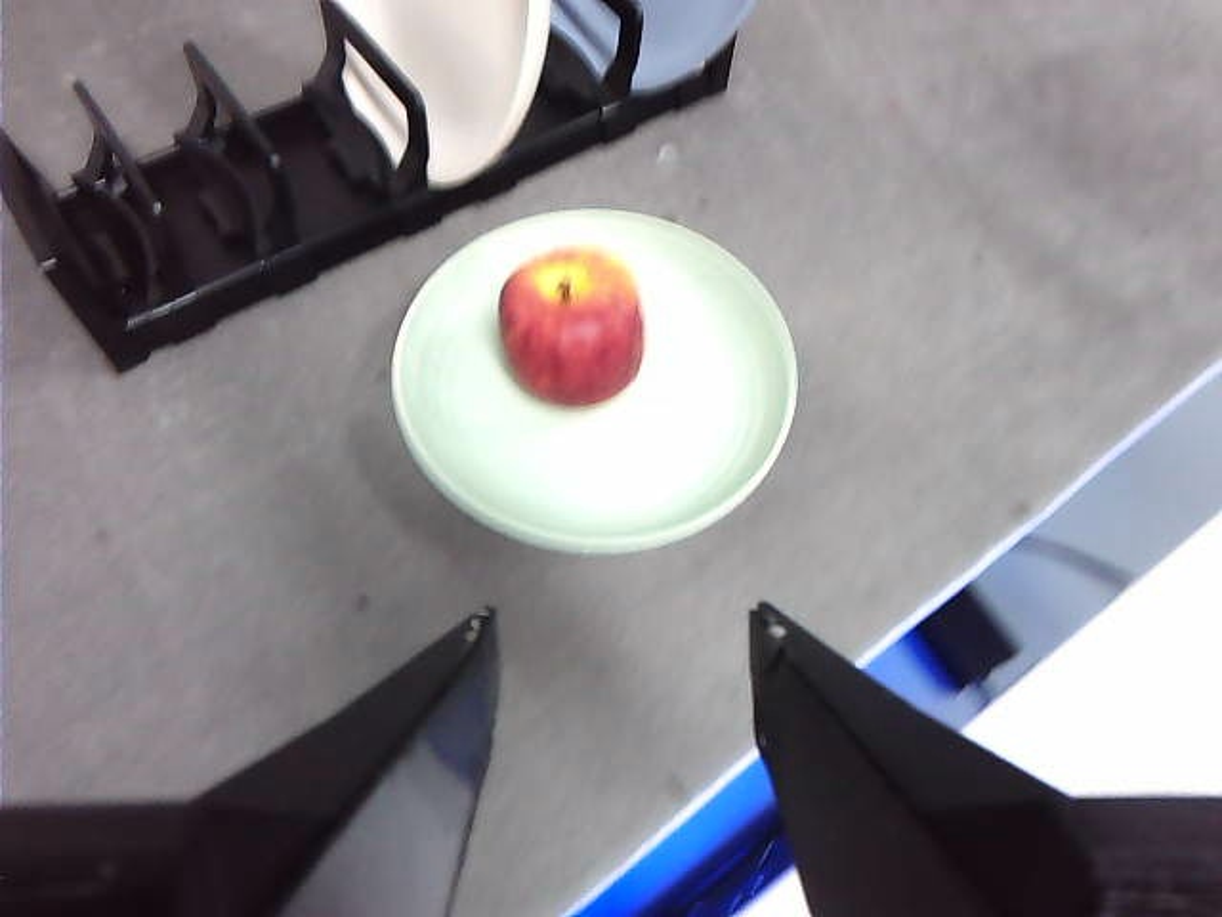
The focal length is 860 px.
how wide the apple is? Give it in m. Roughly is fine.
0.07 metres
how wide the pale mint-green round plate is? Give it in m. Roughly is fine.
0.20 metres
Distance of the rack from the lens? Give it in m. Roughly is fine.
0.46 metres
